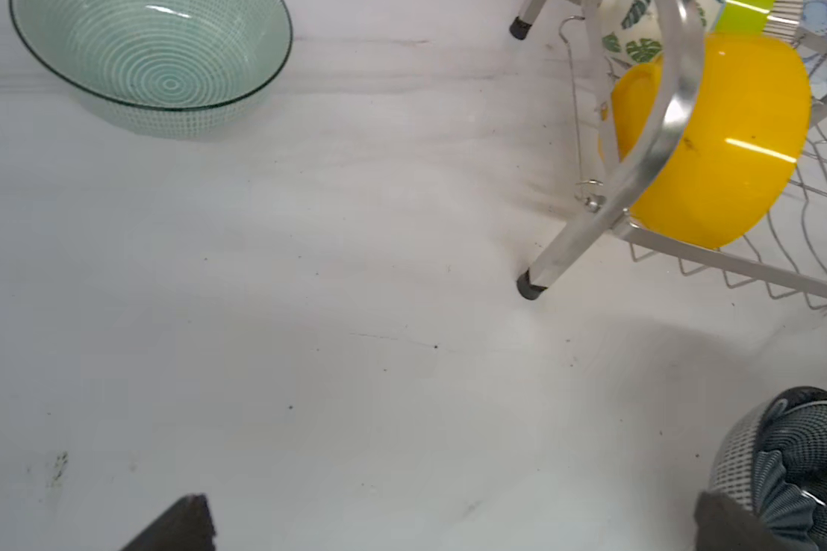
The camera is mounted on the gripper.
Look at the orange-yellow bowl seen at column 732, row 147: is the pale celadon bowl seen at column 150, row 30 to its left or its right in the photo? Answer in JSON. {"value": "left"}
For reaching the orange-yellow bowl seen at column 732, row 147, does the pale celadon bowl seen at column 150, row 30 go up or down in the picture? Answer in JSON. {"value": "down"}
